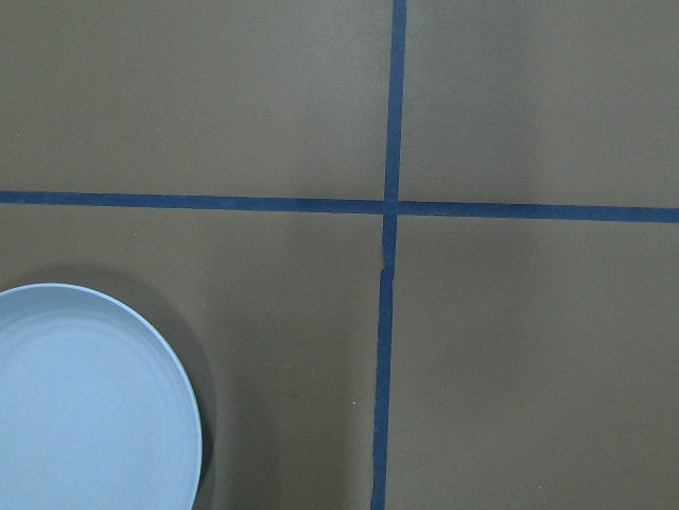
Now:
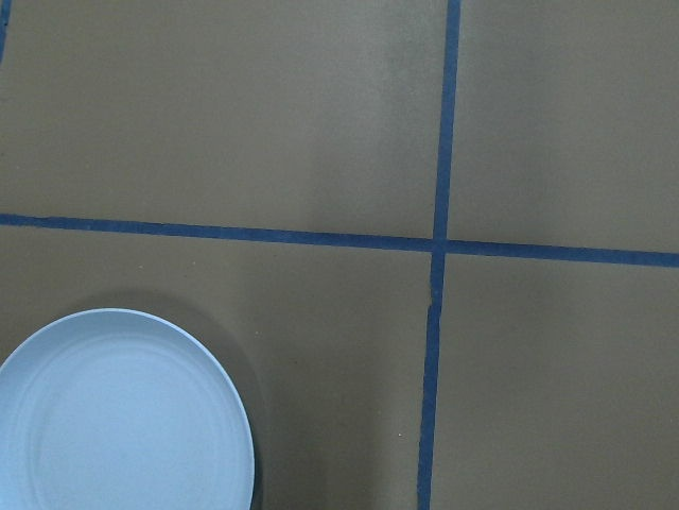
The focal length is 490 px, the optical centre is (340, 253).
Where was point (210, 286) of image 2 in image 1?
[153, 257]
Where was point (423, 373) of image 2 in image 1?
[377, 339]
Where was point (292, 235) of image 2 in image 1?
[237, 201]
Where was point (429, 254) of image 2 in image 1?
[380, 216]
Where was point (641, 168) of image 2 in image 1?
[596, 120]
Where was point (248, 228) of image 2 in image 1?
[192, 196]
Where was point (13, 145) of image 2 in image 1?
out of view
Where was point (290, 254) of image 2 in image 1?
[236, 221]
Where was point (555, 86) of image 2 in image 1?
[507, 37]
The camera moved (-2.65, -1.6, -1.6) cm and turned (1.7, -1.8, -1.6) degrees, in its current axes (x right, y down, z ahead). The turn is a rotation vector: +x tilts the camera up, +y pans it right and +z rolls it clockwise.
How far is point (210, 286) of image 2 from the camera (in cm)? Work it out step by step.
In image 1: (153, 257)
Lens distortion: small
Corrected for the turn = (153, 257) rotated by (-1.7, 1.8, 1.6) degrees = (170, 266)
Disparity in x = 170 - 210 = -40 px
Pixels from centre = 170 - 340 = -170 px
Depth = (focal length * move right - pixels from centre * move ahead) / disparity = (490 * (-2.65) - (-170) * (-1.6)) / (-40) = (-1298.5 - 272) / (-40) = -1570.5 / (-40) = 39.3 cm
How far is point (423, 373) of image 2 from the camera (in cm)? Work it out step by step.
In image 1: (377, 339)
Lens distortion: small
Corrected for the turn = (377, 339) rotated by (-1.7, 1.8, 1.6) degrees = (390, 356)
Disparity in x = 390 - 423 = -33 px
Pixels from centre = 390 - 340 = 50 px
Depth = (focal length * move right - pixels from centre * move ahead) / disparity = (490 * (-2.65) - 50 * (-1.6)) / (-33) = (-1298.5 - (-80)) / (-33) = -1218.5 / (-33) = 36.9 cm
